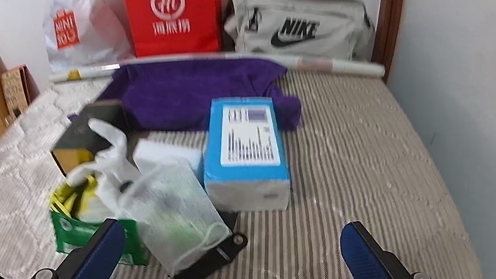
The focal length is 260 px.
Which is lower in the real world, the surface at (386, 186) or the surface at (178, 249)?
The surface at (386, 186).
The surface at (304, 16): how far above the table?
About 4.9 inches.
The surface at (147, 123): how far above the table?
About 0.8 inches.
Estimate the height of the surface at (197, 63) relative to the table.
About 1.2 inches.
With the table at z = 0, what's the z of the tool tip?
About 5.7 inches.
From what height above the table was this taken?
About 10.1 inches.
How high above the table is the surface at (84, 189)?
About 1.0 inches.
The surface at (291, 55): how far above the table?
About 1.4 inches.
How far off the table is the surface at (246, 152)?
About 2.5 inches.
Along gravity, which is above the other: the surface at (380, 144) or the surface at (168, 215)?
The surface at (168, 215).
